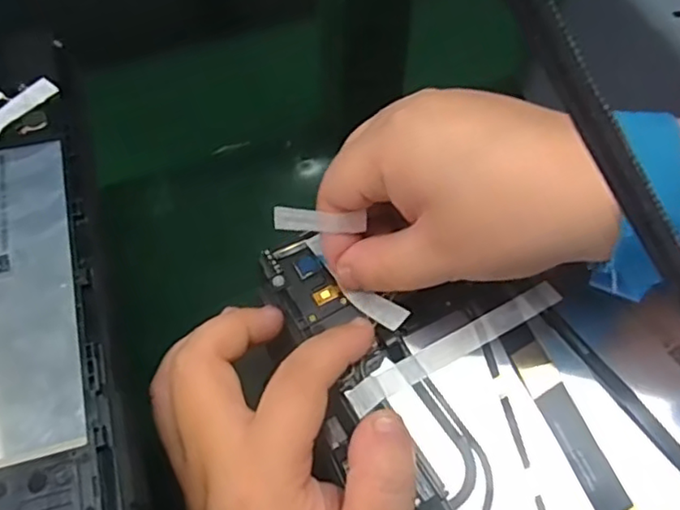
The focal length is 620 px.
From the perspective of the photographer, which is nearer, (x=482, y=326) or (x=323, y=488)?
(x=323, y=488)

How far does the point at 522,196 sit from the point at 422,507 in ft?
0.343

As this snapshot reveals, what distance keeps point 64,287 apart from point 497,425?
161 mm

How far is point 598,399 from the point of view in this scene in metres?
0.222

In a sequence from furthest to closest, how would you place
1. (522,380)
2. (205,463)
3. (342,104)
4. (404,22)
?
(342,104) → (404,22) → (522,380) → (205,463)

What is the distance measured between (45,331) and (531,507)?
0.173 metres

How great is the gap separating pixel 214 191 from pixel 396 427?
24.8cm

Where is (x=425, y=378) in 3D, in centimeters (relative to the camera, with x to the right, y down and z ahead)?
(3.2, 4.6, 22.7)

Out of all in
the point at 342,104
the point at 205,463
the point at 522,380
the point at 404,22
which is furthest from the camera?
the point at 342,104

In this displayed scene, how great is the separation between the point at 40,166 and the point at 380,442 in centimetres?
17.0

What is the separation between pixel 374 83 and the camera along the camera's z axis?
36.0cm

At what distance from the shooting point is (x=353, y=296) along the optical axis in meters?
0.241

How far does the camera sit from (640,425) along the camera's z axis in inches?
8.58

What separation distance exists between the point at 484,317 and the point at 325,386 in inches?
2.87

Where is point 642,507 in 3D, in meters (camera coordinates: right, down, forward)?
(0.100, 0.084, 0.204)

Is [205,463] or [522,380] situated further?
[522,380]

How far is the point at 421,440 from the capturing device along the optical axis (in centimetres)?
21.4

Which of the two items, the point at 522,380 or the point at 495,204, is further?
the point at 522,380

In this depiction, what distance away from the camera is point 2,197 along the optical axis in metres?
0.237

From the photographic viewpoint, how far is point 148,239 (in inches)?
14.91

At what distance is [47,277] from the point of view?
0.724 ft

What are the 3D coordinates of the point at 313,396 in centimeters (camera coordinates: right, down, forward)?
(-0.9, 4.7, 20.4)

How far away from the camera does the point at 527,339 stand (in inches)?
9.31
